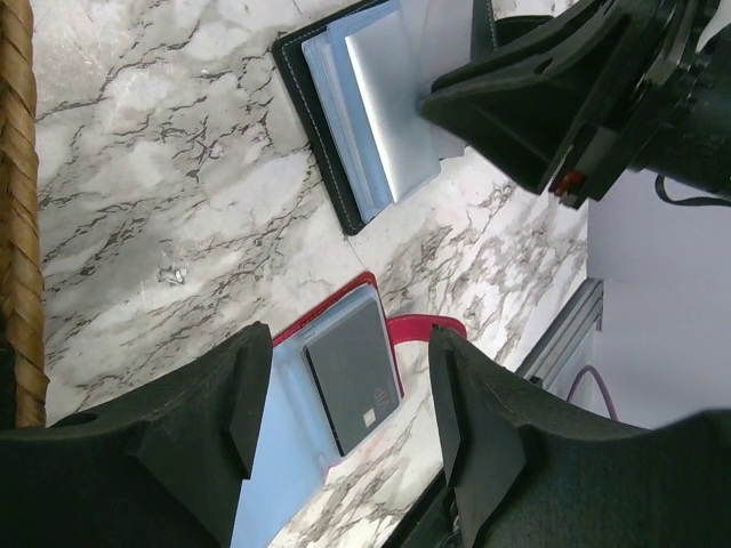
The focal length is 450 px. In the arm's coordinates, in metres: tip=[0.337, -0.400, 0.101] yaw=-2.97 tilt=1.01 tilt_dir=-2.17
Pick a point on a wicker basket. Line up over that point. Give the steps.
Wicker basket: pixel (21, 282)
Going straight down, the gripper lands at: (220, 295)
Offset right in the image ≈ -0.082 m
Offset up in the image ≈ 0.029 m
Image right, in the arm's axes = (cos(yaw), sin(yaw)) = (cos(-2.97), sin(-2.97)) = (-0.985, -0.171)
Image up, in the arm's axes = (-sin(yaw), cos(yaw)) = (0.171, -0.985)
Move = offset right × image right + offset up × image up = -0.082 × (-0.985, -0.171) + 0.029 × (0.171, -0.985) = (0.086, -0.015) m
New position = tip + move = (0.337, -0.400) + (0.086, -0.015) = (0.423, -0.415) m
Distance to move = √(0.086² + (-0.015)²) = 0.087 m
Lined up to begin with (within 0.02 m)? 0.087 ≥ 0.02, so no
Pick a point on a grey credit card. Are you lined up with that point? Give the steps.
Grey credit card: pixel (348, 354)
Going straight down, the gripper lands at: (220, 295)
Offset right in the image ≈ 0.069 m
Offset up in the image ≈ -0.046 m
Image right, in the arm's axes = (cos(yaw), sin(yaw)) = (cos(-2.97), sin(-2.97)) = (-0.985, -0.171)
Image up, in the arm's axes = (-sin(yaw), cos(yaw)) = (0.171, -0.985)
Move = offset right × image right + offset up × image up = 0.069 × (-0.985, -0.171) + (-0.046) × (0.171, -0.985) = (-0.076, 0.034) m
New position = tip + move = (0.337, -0.400) + (-0.076, 0.034) = (0.261, -0.366) m
Distance to move = √((-0.076)² + 0.034²) = 0.083 m
Lined up (within 0.02 m)? 0.083 ≥ 0.02, so no
